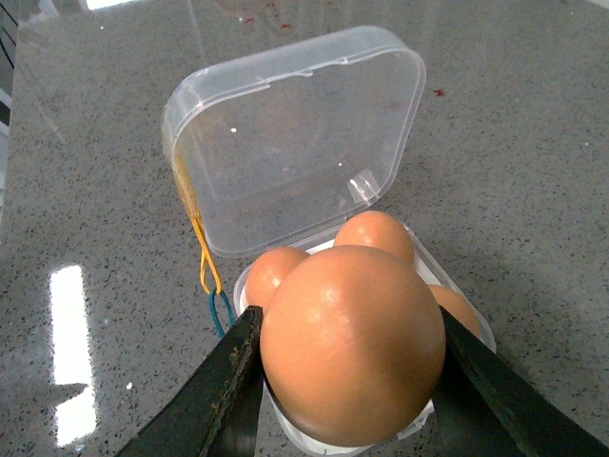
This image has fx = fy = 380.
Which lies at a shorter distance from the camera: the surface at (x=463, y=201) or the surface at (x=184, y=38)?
surface at (x=463, y=201)
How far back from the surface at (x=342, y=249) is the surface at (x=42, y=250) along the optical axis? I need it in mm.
167
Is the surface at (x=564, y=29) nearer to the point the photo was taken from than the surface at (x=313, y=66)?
no
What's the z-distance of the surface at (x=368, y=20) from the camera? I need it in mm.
458
